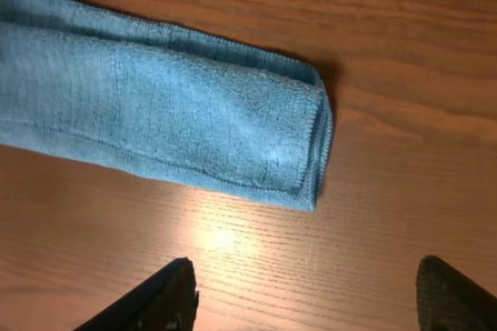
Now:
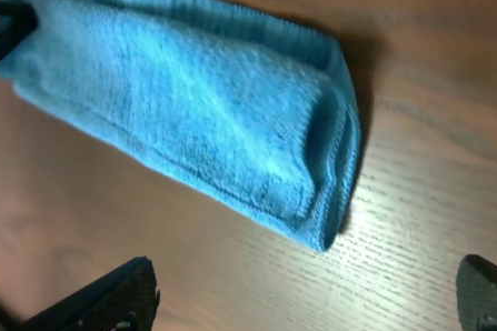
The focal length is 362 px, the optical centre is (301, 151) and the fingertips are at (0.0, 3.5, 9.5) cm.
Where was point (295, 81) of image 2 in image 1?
[303, 93]
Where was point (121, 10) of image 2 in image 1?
[119, 42]
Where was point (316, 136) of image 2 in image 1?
[315, 127]
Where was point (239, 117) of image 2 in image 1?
[255, 120]
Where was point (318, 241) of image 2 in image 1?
[310, 202]
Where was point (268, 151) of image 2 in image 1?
[279, 141]
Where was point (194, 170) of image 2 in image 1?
[199, 169]
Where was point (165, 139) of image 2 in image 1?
[166, 147]
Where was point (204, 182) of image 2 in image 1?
[209, 177]
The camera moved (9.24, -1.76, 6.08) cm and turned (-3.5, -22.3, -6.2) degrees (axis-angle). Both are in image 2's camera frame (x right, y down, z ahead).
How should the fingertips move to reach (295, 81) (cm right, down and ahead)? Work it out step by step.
In image 1: (303, 93)
Lens distortion: small
With the camera's turn undone = (303, 93) rotated by (3.5, 22.3, 6.2) degrees = (461, 73)
Shift in x = 461 - 295 = 166 px
Pixels from centre = 461 - 301 = 160 px
Depth = (focal length × move right - pixels from centre × move ahead) / shift = (362 × 9.24 - 160 × 6.08) / 166 = (3344.88 - 972.8) / 166 = 2372.08 / 166 = 14.3 cm
Right of the camera = (x - centre x) × depth / focal length = (295 - 301) × 14.3 / 362 = -0.2 cm
Down from the camera = (y - centre y) × depth / focal length = (81 - 151) × 14.3 / 362 = -2.8 cm
From the fingertips = (right, down, depth) - fingertips = (-0.2, -2.8, 14.3) - (0.0, 3.5, 9.5) = (-0.2, -6.3, 4.8) cm
Would closing now pinch that exact spot? no
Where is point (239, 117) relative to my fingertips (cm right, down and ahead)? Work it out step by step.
In image 1: (255, 120)
Lens distortion: small
With the camera's turn undone = (255, 120) rotated by (3.5, 22.3, 6.2) degrees = (403, 99)
Shift in x = 403 - 239 = 164 px
Pixels from centre = 403 - 301 = 102 px
Depth = (focal length × move right - pixels from centre × move ahead) / shift = (362 × 9.24 - 102 × 6.08) / 164 = (3344.88 - 620.16) / 164 = 2724.72 / 164 = 16.6 cm
Right of the camera = (x - centre x) × depth / focal length = (239 - 301) × 16.6 / 362 = -2.8 cm
Down from the camera = (y - centre y) × depth / focal length = (117 - 151) × 16.6 / 362 = -1.6 cm
From the fingertips = (right, down, depth) - fingertips = (-2.8, -1.6, 16.6) - (0.0, 3.5, 9.5) = (-2.8, -5.1, 7.1) cm
Would closing now pinch that exact spot? no
